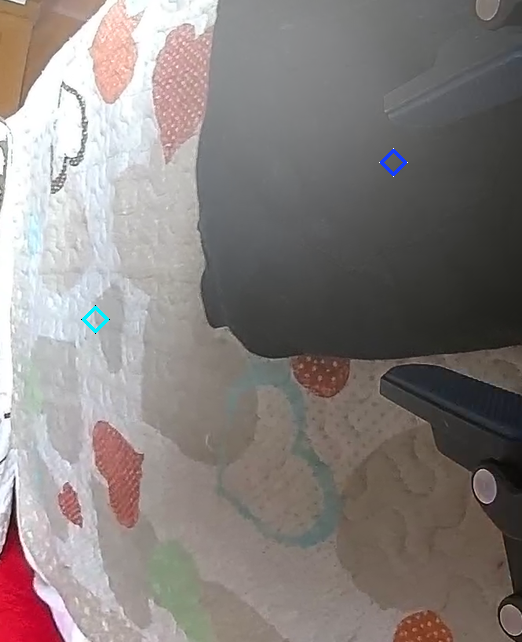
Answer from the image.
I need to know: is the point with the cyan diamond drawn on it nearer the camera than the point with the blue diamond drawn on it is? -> Nope
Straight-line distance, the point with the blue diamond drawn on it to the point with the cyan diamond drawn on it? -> It's about 12.2 inches.
